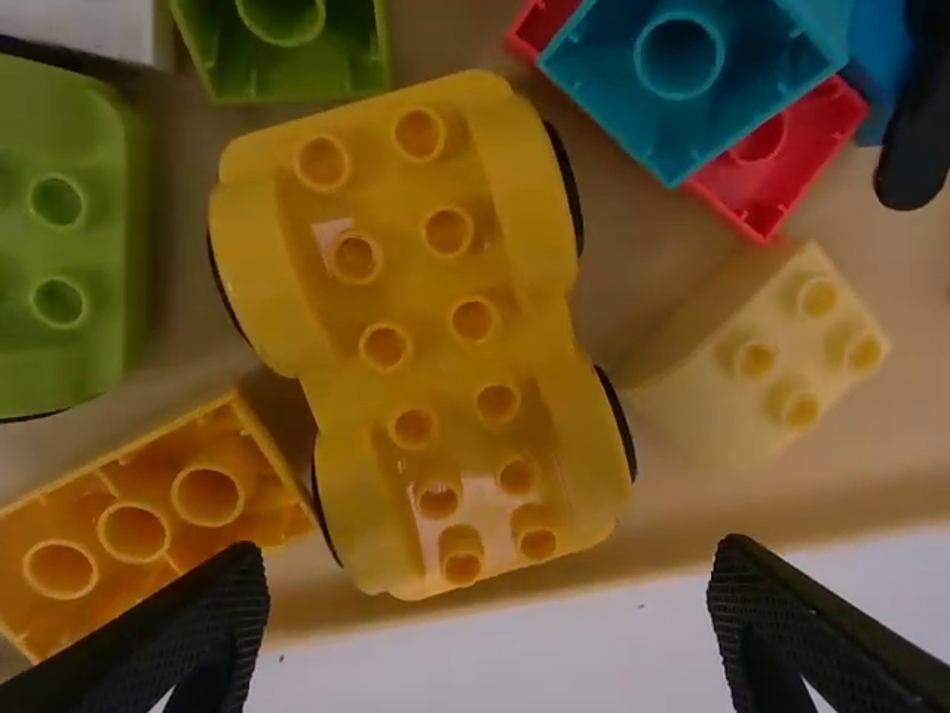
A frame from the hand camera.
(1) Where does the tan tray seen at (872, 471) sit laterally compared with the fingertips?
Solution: Right 0.100 m
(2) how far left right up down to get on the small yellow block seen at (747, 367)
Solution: Right 0.052 m, then up 0.020 m
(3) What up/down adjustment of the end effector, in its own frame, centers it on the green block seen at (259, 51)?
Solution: Up 0.077 m
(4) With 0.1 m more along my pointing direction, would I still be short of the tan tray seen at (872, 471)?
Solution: No
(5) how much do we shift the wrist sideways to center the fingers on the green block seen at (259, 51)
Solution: Left 0.040 m
